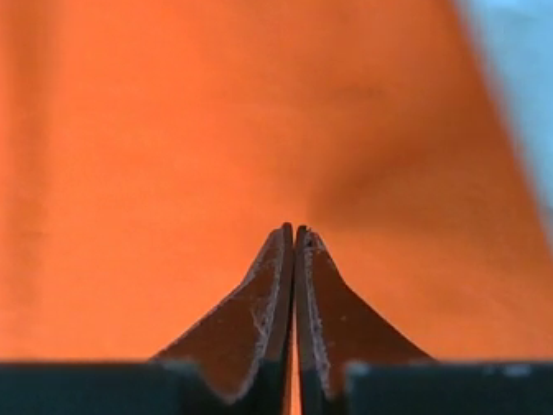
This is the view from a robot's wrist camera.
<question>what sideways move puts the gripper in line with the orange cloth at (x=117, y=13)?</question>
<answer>0.045 m to the left</answer>
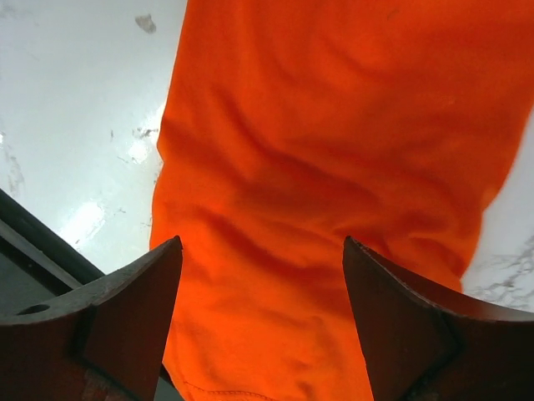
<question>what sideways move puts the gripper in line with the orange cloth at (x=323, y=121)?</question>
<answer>0.031 m to the right</answer>
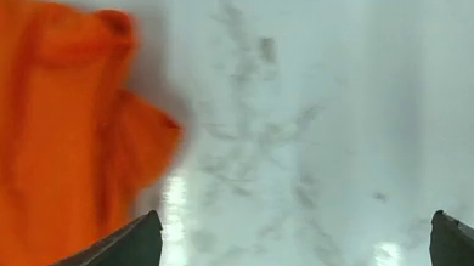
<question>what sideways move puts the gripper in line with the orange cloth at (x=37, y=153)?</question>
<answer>0.122 m to the left</answer>
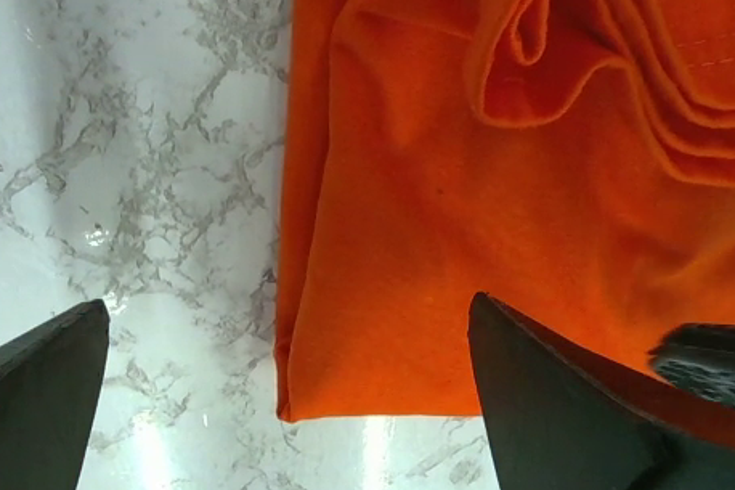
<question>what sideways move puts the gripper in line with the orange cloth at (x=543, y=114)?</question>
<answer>0.048 m to the right</answer>
